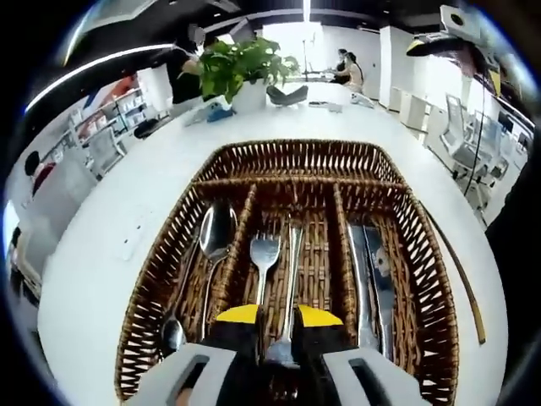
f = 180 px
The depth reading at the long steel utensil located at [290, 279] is 0.147 meters.
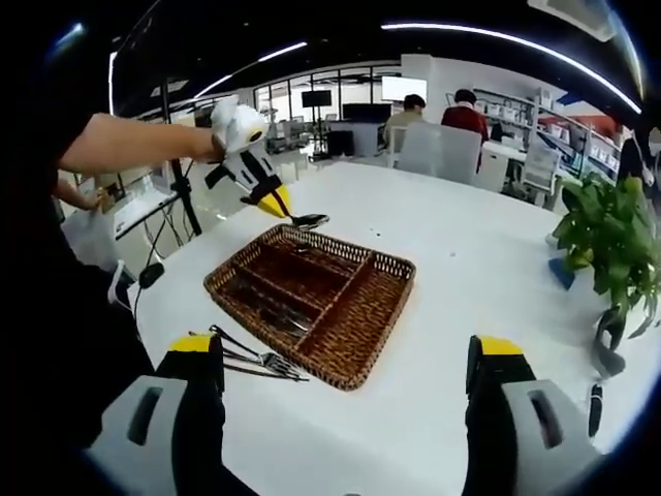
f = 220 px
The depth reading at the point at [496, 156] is 1.961 meters.
